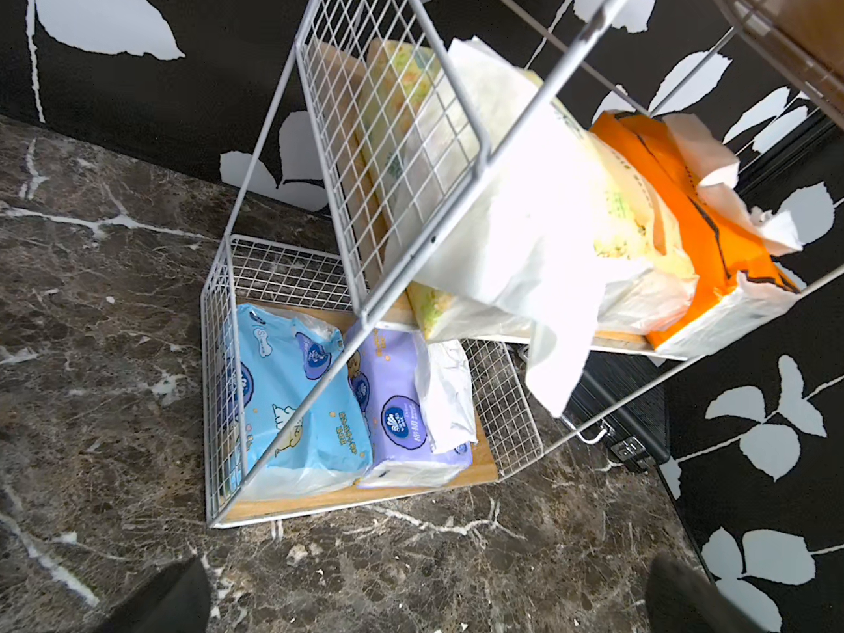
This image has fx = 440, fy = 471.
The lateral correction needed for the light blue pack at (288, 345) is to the left.
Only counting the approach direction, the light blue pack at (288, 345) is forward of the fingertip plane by 24.8 centimetres.
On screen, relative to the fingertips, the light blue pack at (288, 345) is higher.
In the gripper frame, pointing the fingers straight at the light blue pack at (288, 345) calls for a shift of 11.8 centimetres left and 7.7 centimetres down.
